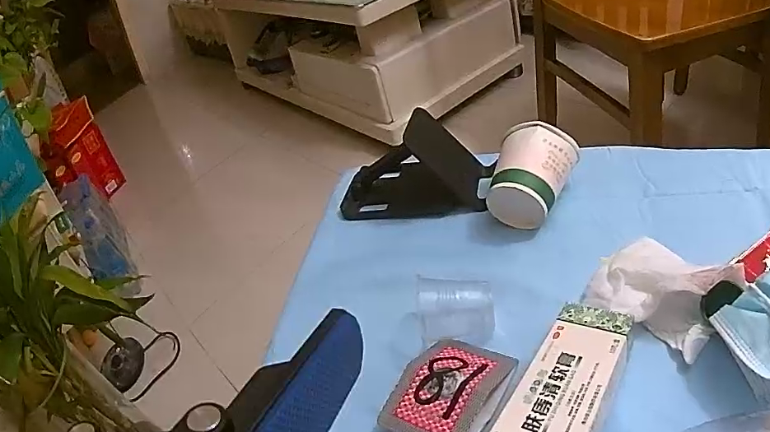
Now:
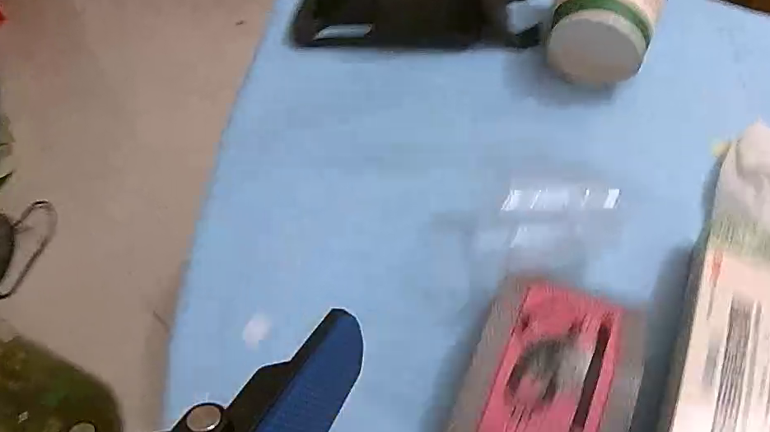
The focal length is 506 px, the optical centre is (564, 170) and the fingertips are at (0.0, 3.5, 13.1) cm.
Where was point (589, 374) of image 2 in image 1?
[458, 388]
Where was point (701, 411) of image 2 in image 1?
[521, 407]
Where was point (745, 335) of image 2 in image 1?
[566, 370]
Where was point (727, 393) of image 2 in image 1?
[543, 401]
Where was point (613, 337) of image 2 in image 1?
[486, 371]
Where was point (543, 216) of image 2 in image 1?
[465, 310]
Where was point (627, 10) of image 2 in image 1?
[530, 177]
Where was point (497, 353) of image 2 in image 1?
[412, 376]
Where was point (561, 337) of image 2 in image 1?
[449, 370]
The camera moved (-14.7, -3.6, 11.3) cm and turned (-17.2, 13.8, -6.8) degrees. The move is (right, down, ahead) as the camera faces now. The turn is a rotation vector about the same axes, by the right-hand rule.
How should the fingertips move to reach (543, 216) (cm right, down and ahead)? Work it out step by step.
In image 1: (465, 310)
Lens distortion: small
With the camera's turn undone = (465, 310) rotated by (17.2, -13.8, 6.8) degrees = (327, 139)
Disparity in x = 327 - 543 = -216 px
Pixels from centre = 327 - 564 = -237 px
Depth = (focal length × move right - pixels from centre × move ahead) / disparity = (506 × (-14.7) - (-237) × 11.3) / (-216) = (-7438.2 - (-2678.1)) / (-216) = -4760.1 / (-216) = 22.0 cm
Right of the camera = (x - centre x) × depth / focal length = (543 - 564) × 22.0 / 506 = -0.9 cm
Down from the camera = (y - centre y) × depth / focal length = (216 - 170) × 22.0 / 506 = 2.0 cm
Offset = (right, down, depth) - fingertips = (-0.9, 2.0, 22.0) - (0.0, 3.5, 13.1) = (-0.9, -1.5, 8.9) cm
Is that point where the fingertips would close? no
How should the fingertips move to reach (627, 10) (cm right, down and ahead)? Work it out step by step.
In image 1: (530, 177)
Lens distortion: small
With the camera's turn undone = (530, 177) rotated by (17.2, -13.8, 6.8) degrees = (407, 5)
Disparity in x = 407 - 627 = -220 px
Pixels from centre = 407 - 564 = -157 px
Depth = (focal length × move right - pixels from centre × move ahead) / disparity = (506 × (-14.7) - (-157) × 11.3) / (-220) = (-7438.2 - (-1774.1)) / (-220) = -5664.1 / (-220) = 25.7 cm
Right of the camera ≈ 3.3 cm
Down from the camera ≈ -8.5 cm
Offset = (right, down, depth) - fingertips = (3.3, -8.5, 25.7) - (0.0, 3.5, 13.1) = (3.3, -12.0, 12.6) cm
Is that point where the fingertips would close? no
